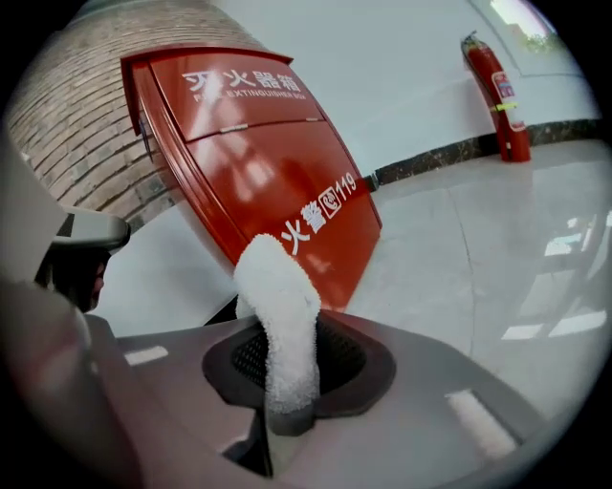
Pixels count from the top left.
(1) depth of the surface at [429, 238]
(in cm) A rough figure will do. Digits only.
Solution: 25
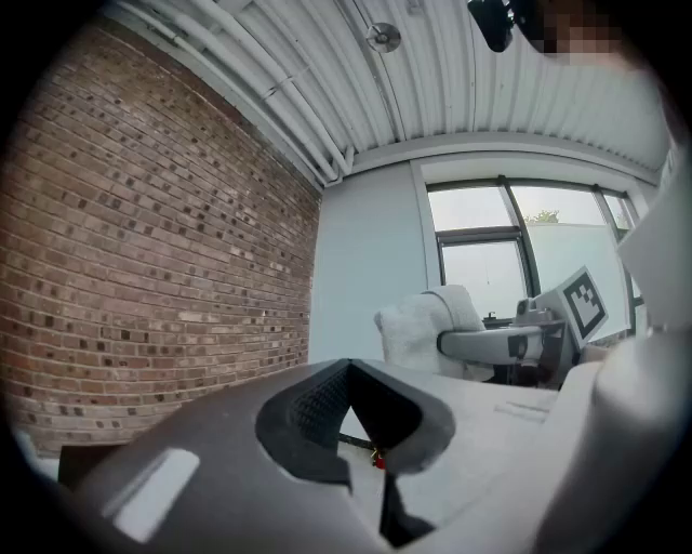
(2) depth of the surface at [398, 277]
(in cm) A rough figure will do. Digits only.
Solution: 126
